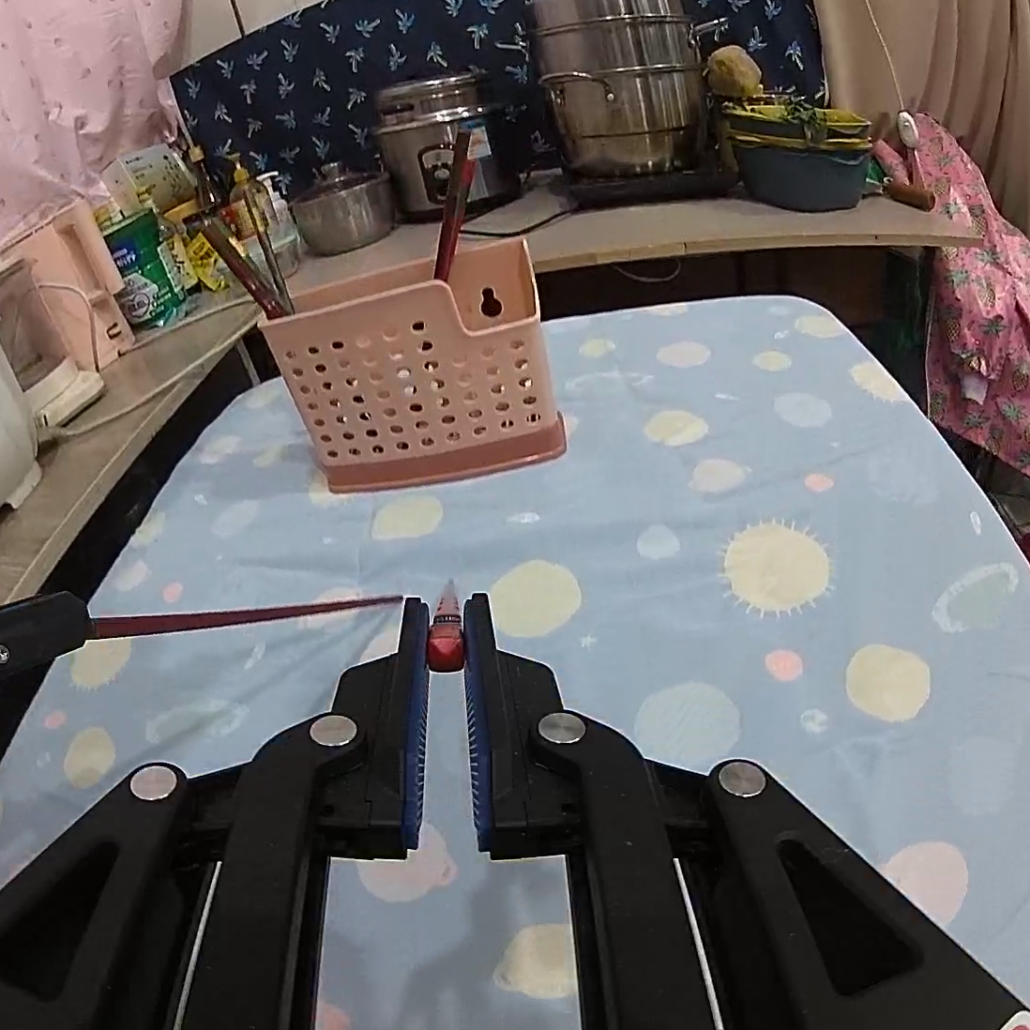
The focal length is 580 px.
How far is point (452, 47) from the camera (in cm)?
96.7
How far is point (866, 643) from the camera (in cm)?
22.6
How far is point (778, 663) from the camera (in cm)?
23.8
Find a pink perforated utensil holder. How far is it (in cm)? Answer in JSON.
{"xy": [416, 379], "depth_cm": 38.2}
